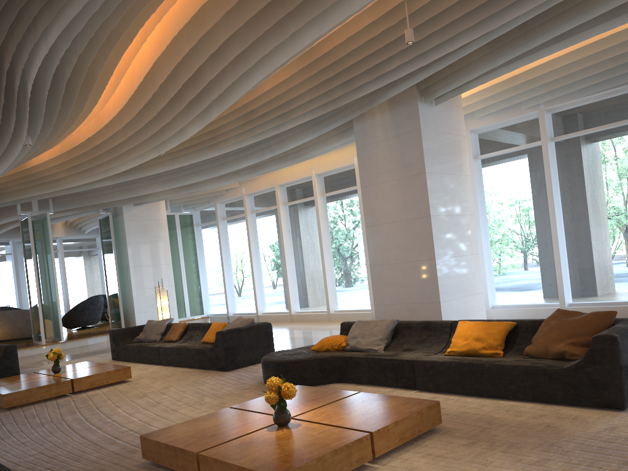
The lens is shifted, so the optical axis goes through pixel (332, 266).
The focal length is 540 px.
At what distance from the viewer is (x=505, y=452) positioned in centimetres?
350

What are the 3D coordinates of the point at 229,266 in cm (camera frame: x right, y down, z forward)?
(-301, -1, 1586)

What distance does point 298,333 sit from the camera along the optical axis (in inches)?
441

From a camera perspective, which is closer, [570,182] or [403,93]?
[403,93]

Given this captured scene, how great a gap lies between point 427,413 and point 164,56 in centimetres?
524

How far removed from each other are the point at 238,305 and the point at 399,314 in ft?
27.2

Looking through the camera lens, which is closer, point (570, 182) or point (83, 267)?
point (570, 182)

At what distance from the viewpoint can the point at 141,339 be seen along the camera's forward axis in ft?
32.8

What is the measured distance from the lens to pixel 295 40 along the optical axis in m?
5.46

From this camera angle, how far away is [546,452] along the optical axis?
135 inches

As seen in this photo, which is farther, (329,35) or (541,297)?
(541,297)

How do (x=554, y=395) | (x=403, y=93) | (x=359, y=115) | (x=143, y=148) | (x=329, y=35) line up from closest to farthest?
(x=554, y=395) < (x=329, y=35) < (x=403, y=93) < (x=359, y=115) < (x=143, y=148)

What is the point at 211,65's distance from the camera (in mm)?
6366

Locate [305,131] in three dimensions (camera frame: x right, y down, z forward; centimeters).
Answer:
(-47, -231, 927)

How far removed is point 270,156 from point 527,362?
23.1 ft

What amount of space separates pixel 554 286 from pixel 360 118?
4351 mm

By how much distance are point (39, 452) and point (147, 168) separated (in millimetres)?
7048

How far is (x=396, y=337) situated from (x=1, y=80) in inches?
212

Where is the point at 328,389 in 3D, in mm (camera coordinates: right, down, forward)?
(-40, 1100, 4894)

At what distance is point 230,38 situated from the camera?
5.86 m

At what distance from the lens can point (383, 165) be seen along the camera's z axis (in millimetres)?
8300

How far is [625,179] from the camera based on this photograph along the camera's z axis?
8414 mm

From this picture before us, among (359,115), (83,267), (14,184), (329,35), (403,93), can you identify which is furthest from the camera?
(83,267)
